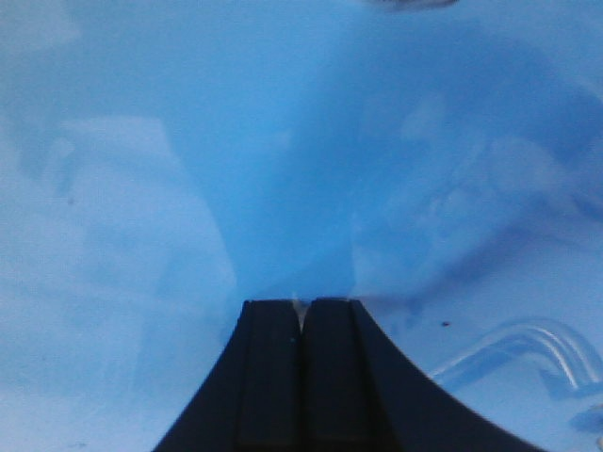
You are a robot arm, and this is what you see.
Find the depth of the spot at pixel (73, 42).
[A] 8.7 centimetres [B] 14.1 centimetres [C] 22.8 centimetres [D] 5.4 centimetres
[A]
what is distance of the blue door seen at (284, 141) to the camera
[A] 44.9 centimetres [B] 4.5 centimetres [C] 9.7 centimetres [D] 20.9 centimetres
[C]
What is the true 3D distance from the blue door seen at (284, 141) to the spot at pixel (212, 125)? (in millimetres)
15 millimetres
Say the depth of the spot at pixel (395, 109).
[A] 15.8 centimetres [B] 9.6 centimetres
[B]
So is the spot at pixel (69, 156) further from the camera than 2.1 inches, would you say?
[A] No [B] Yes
[B]
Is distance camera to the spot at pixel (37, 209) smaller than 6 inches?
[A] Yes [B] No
[A]
